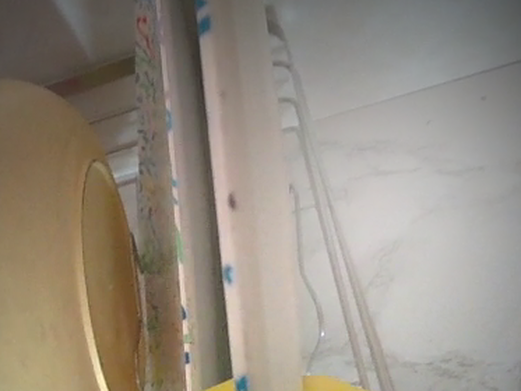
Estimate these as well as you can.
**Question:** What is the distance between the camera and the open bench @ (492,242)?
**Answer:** 32.1 cm

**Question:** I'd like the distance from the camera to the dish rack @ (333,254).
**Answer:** 34.4 cm

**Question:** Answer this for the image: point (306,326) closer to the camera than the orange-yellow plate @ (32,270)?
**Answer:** no

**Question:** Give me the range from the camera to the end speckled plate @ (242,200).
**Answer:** 5.5 cm

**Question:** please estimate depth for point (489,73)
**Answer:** 37.5 cm

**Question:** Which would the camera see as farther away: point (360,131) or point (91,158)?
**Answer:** point (360,131)

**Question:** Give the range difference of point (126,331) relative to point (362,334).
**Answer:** -5.9 cm

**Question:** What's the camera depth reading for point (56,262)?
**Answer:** 18.6 cm

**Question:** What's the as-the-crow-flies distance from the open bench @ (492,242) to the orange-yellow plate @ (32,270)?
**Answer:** 25.5 cm

